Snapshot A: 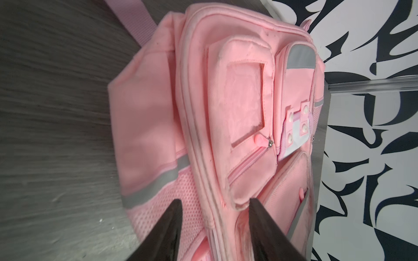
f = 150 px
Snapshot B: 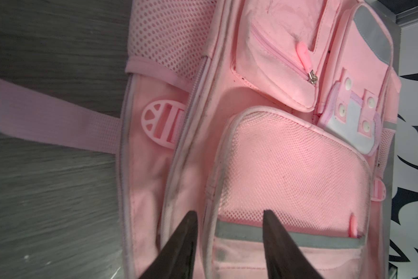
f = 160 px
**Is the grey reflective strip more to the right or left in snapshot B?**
right

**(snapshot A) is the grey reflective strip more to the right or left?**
right

